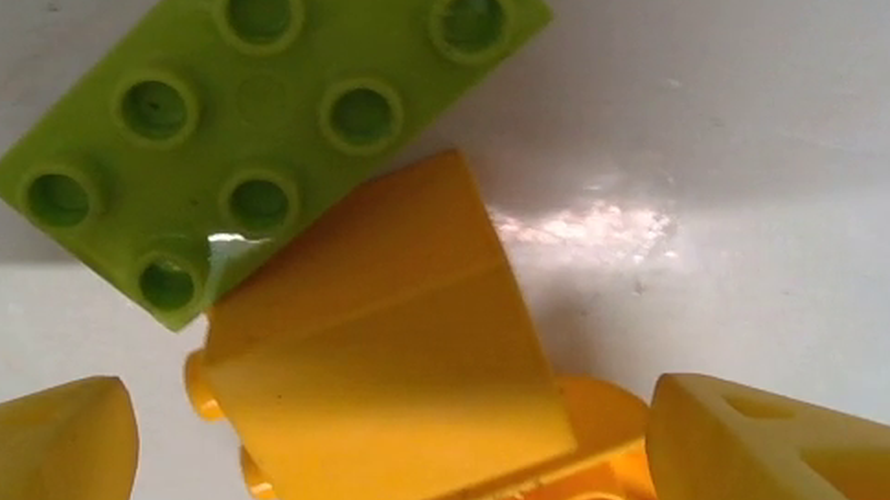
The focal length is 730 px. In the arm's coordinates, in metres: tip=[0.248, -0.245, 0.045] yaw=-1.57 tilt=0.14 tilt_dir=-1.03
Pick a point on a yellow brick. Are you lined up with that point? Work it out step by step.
Yellow brick: pixel (377, 394)
Going straight down, the gripper lands at: (389, 413)
Offset right in the image: about -0.001 m
Offset up in the image: about 0.008 m
Image right, in the arm's axes = (cos(yaw), sin(yaw)) = (cos(-1.57), sin(-1.57)) = (0.001, -1.000)
Image up, in the arm's axes = (-sin(yaw), cos(yaw)) = (1.000, 0.001)
Move = offset right * image right + offset up * image up = -0.001 * (0.001, -1.000) + 0.008 * (1.000, 0.001) = (0.008, 0.001) m
Goal = tip + move = (0.248, -0.245) + (0.008, 0.001) = (0.256, -0.244) m
Distance to move = sqrt(0.008^2 + 0.001^2) = 0.008 m
Lined up (within 0.02 m)? 0.008 < 0.02, so yes
